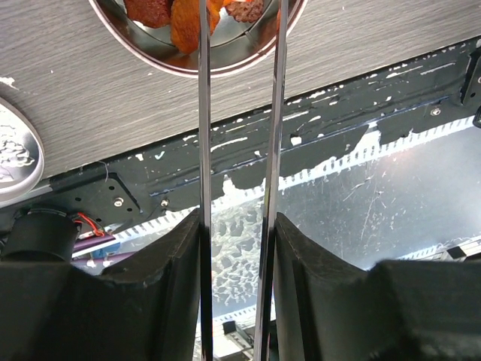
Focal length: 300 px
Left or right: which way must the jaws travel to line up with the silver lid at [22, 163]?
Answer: left
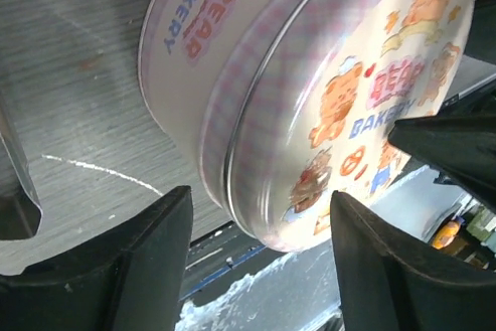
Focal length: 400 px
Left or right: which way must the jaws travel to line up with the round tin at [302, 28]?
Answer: right
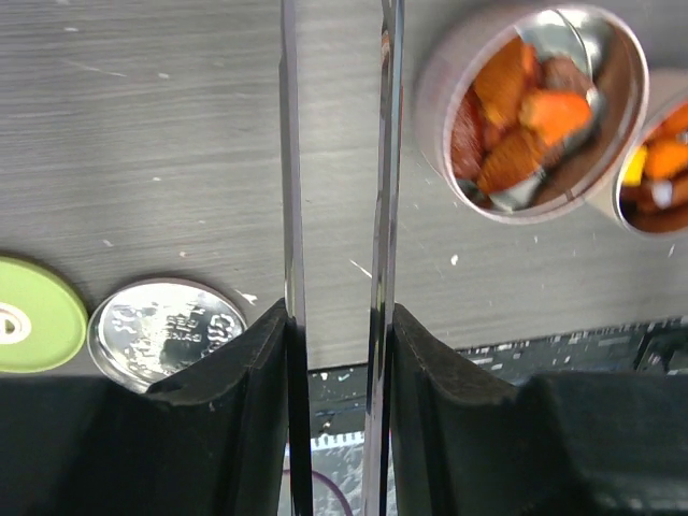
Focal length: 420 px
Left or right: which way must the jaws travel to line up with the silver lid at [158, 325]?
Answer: left
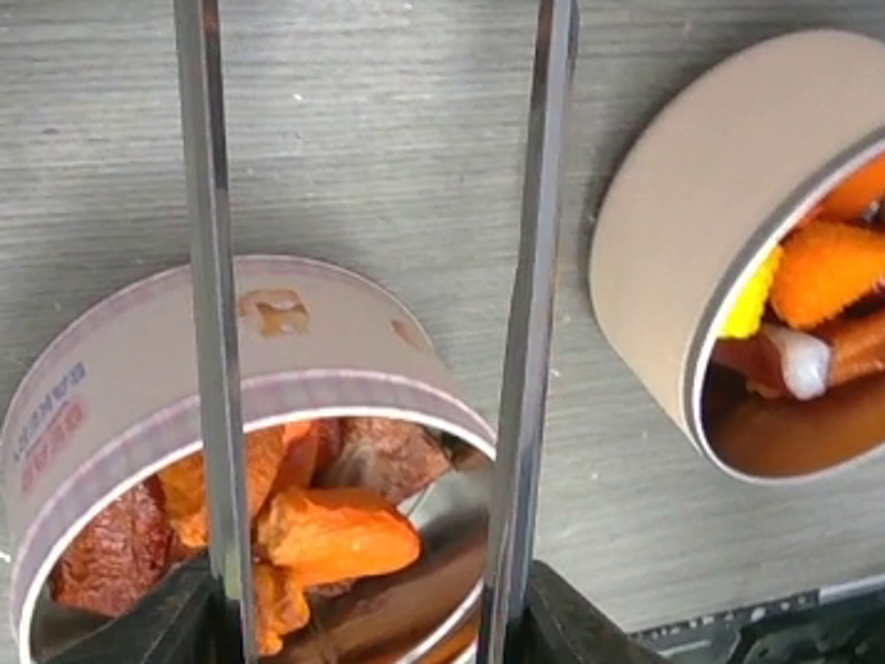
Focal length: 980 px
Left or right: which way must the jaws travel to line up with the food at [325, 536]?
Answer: left
